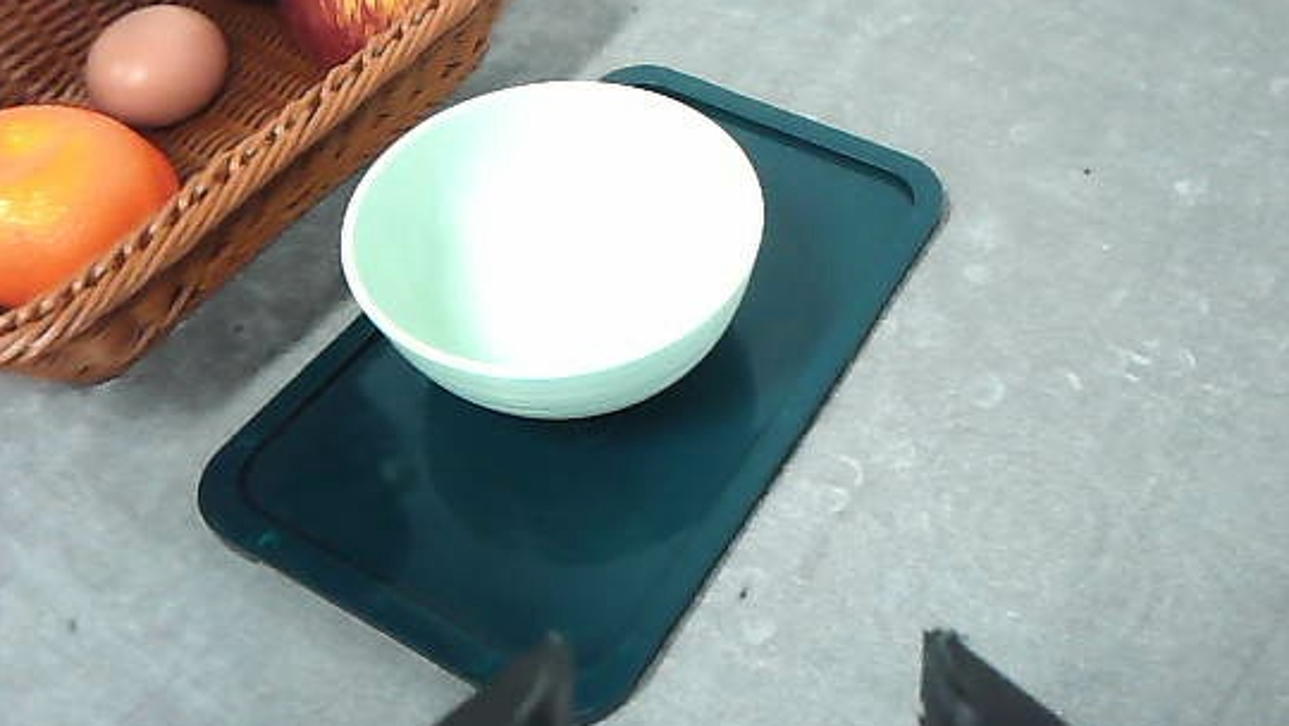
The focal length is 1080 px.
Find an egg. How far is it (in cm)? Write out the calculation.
Location: (156, 68)
Endpoints: (156, 5), (156, 127)
Apparent size = 127 - 5 = 122 px
True size ≈ 4.9 cm
Depth = focal length · true size / apparent size = 1080 · 4.9 / 122 = 43.4 cm
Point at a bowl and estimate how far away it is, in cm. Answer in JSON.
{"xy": [554, 237], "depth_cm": 39.6}
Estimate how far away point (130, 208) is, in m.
0.365
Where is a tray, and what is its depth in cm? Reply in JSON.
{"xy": [473, 528], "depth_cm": 35.0}
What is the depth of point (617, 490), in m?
0.358
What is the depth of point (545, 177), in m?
0.393
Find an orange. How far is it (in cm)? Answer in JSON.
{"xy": [56, 177], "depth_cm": 35.5}
